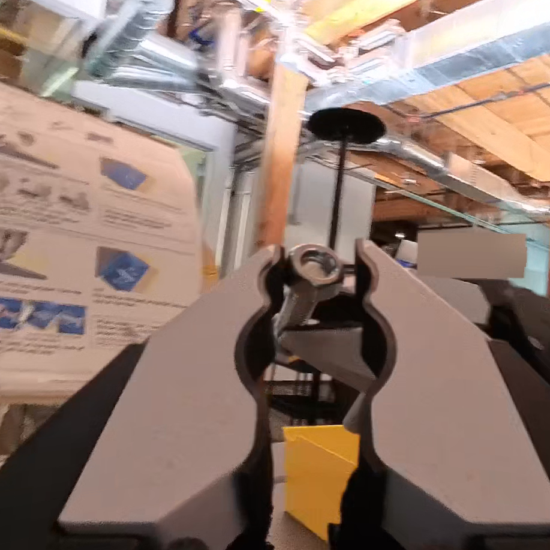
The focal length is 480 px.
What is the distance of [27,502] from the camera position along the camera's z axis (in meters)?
0.069

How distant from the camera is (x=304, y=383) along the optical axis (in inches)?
181.55

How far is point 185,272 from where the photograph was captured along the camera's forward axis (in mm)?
686

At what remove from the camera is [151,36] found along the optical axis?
3546 mm

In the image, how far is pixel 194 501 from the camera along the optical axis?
0.067 meters

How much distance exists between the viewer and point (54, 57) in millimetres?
3447
